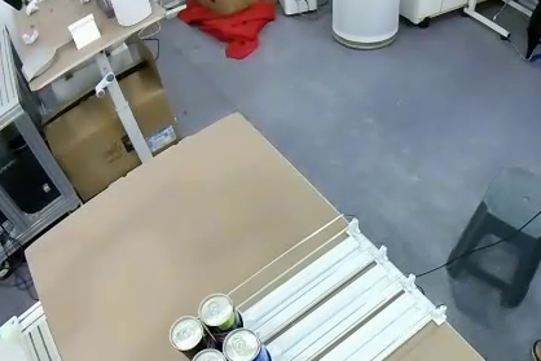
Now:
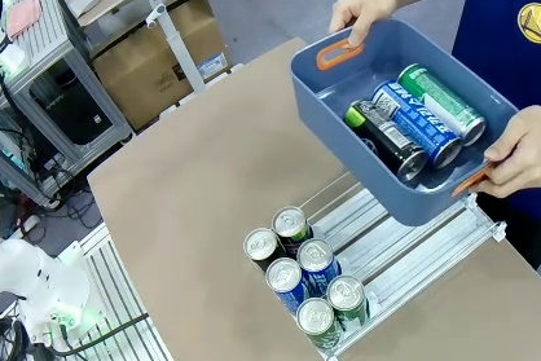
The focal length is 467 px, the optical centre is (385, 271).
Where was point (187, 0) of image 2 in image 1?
[137, 70]
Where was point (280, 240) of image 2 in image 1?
[207, 328]
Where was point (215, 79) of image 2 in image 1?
[163, 152]
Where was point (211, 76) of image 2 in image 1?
[159, 149]
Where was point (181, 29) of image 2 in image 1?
[130, 99]
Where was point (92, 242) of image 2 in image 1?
[30, 319]
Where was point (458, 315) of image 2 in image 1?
out of view
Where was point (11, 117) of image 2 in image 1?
out of view
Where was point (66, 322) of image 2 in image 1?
out of view
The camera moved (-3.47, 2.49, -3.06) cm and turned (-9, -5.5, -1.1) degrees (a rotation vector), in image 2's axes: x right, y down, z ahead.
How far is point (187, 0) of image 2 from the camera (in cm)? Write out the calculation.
Same point in image 1: (137, 70)
Lens distortion: too large to triangulate
Depth by eye ~ 179.7 cm
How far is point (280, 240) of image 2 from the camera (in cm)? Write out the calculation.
Same point in image 1: (207, 328)
Lens distortion: too large to triangulate
Depth by eye ~ 70.4 cm
